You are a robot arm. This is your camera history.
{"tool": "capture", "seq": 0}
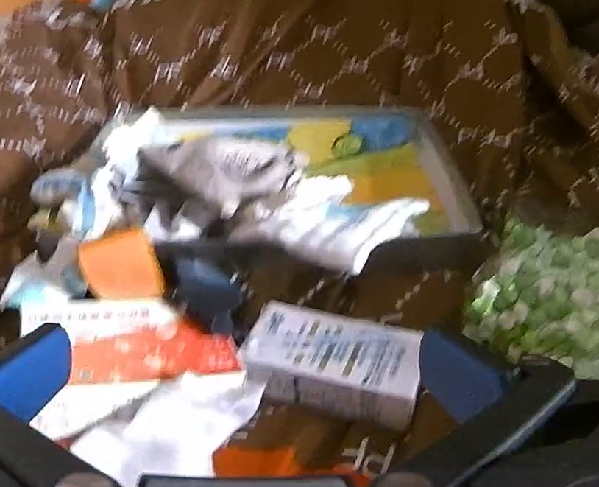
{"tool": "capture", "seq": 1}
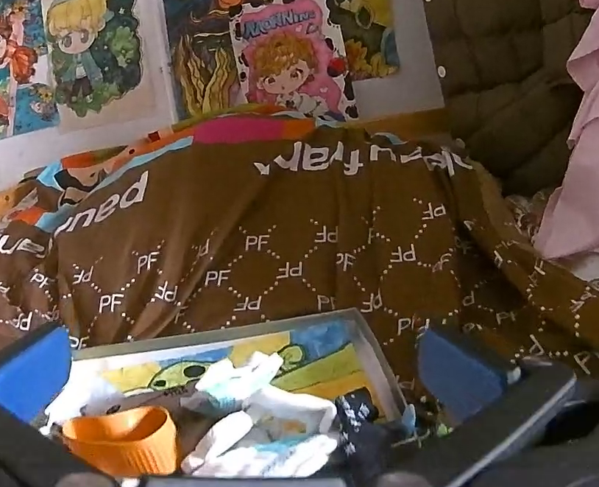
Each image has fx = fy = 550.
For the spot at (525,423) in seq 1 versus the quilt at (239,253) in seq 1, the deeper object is the quilt at (239,253) in seq 1.
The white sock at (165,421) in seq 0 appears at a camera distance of 28.3 cm.
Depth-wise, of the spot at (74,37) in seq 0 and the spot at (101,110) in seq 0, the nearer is the spot at (101,110) in seq 0.
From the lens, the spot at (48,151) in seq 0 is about 53.9 cm away.
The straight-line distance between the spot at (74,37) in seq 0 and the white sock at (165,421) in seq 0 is 72.1 cm.
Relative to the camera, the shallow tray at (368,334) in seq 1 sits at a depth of 58.7 cm.
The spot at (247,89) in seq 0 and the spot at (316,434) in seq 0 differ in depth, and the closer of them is the spot at (316,434) in seq 0.
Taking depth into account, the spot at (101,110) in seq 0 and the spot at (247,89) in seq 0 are 19.1 cm apart.
